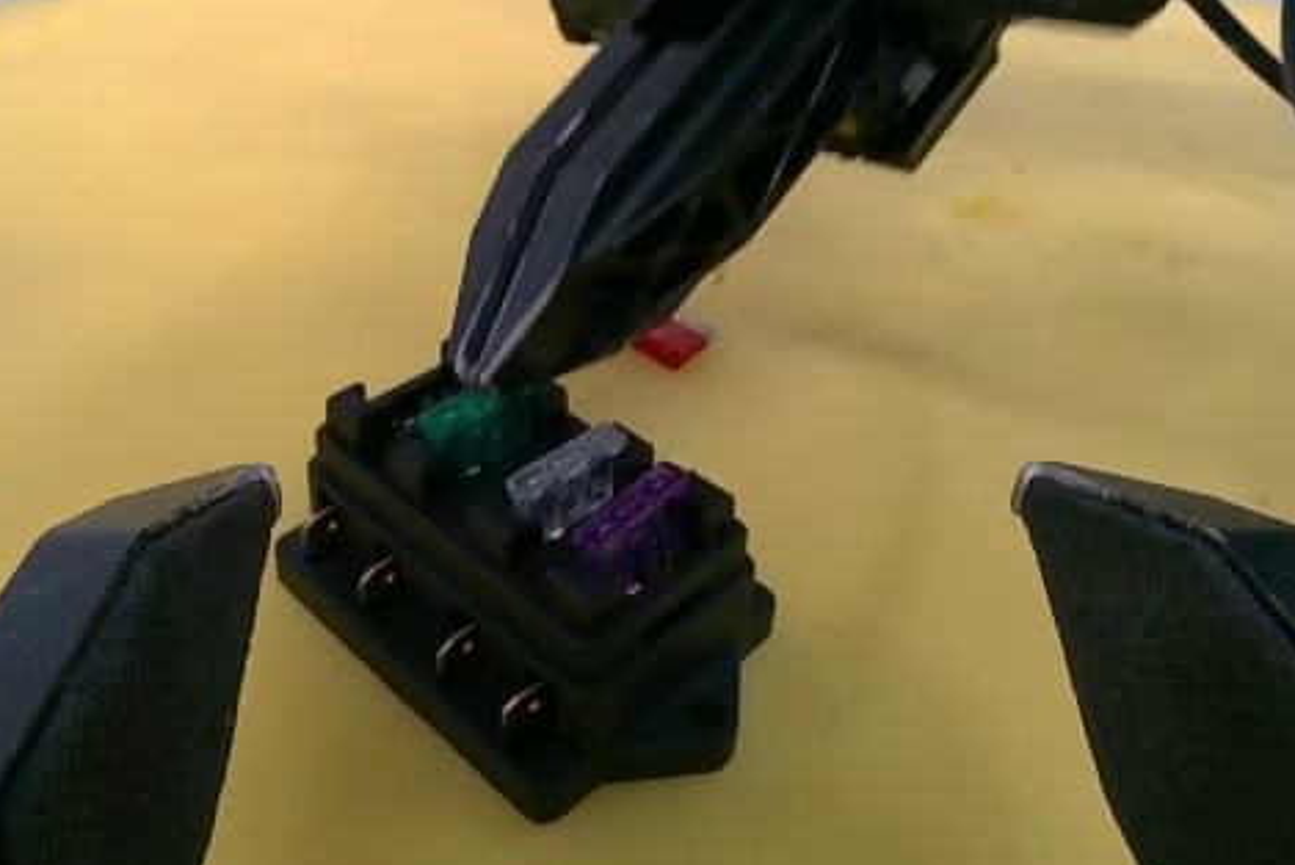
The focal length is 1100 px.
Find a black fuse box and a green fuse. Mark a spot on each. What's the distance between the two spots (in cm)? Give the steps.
Black fuse box: pixel (561, 678), depth: about 14.3 cm
Green fuse: pixel (476, 429), depth: about 15.6 cm
Offset across the image: about 3.4 cm
Depth offset = 15.6 - 14.3 = 1.3 cm
Total distance = sqrt(offset across the image^2 + depth offset^2) = sqrt(3.4^2 + 1.3^2) = 3.6 cm
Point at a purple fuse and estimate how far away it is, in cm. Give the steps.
Position in the image: (636, 534)
Edge pixels: (595, 568), (689, 491)
Apparent span = sqrt((689 - 595)^2 + (568 - 491)^2) = 122 px
Real span: about 1.7 cm
Depth = focal length * real span / apparent span = 1100 * 1.7 / 122 = 15.3 cm
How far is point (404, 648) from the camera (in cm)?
15.8
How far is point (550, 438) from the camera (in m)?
0.161
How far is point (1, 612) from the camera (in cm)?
6.9
